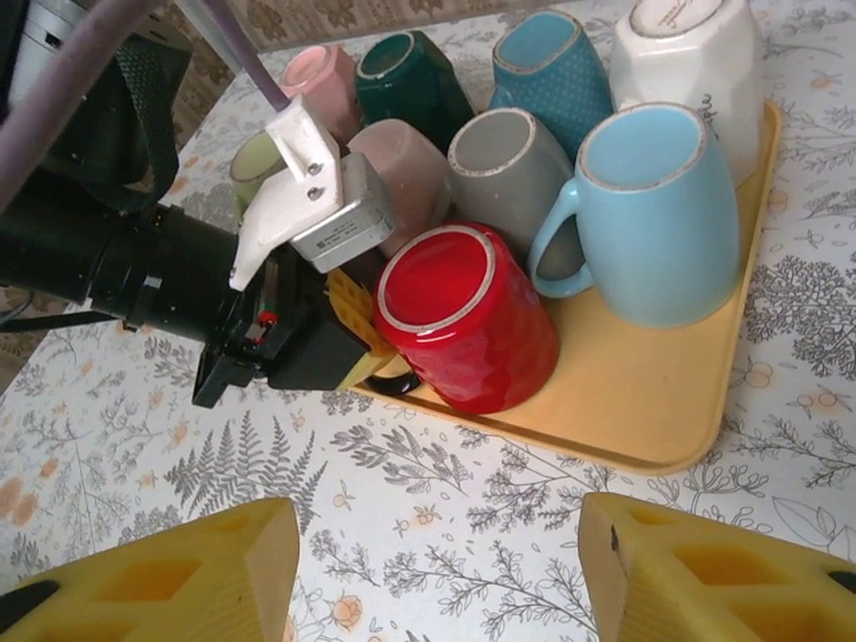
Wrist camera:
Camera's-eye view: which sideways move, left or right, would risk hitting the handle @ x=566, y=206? right
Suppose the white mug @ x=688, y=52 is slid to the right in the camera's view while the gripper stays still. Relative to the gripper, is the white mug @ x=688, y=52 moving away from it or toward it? away from it
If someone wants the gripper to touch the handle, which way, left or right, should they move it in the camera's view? right
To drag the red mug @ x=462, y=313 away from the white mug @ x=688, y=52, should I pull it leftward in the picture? yes
